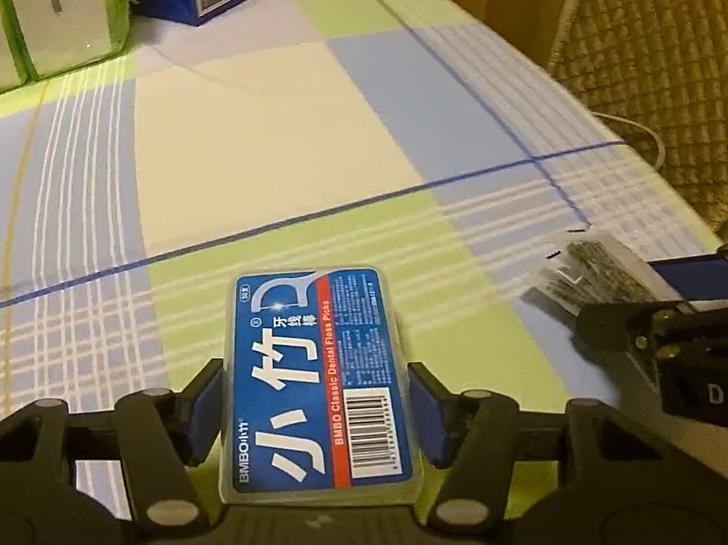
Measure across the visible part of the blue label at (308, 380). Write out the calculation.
Actual span ≈ 4.6 cm
Edges: (232, 387), (396, 373)
Span in the image = sqrt((396 - 232)^2 + (387 - 373)^2) = 165 px
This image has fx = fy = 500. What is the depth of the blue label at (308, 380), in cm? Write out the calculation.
Depth = focal length * actual span / span in the image = 500 * 4.6 / 165 = 13.9 cm
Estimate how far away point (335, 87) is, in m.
0.32
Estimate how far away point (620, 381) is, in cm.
18.1
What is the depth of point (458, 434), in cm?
9.9
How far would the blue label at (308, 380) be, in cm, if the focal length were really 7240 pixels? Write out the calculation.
Depth = focal length * actual span / span in the image = 7240 * 4.6 / 165 = 201.8 cm
